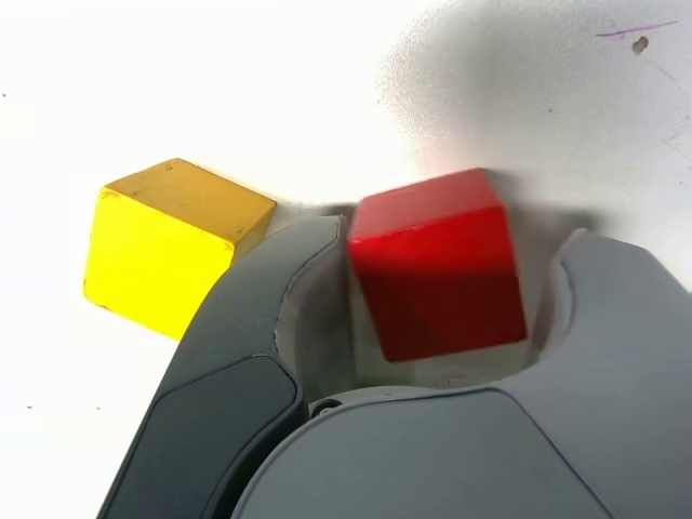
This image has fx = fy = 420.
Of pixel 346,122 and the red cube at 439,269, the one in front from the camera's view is the red cube at 439,269.
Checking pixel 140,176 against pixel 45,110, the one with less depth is pixel 140,176.
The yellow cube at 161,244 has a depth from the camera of 12 centimeters.
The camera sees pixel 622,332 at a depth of 7 centimeters.
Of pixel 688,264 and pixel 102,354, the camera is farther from pixel 102,354.
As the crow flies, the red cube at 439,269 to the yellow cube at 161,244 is 8 centimeters.
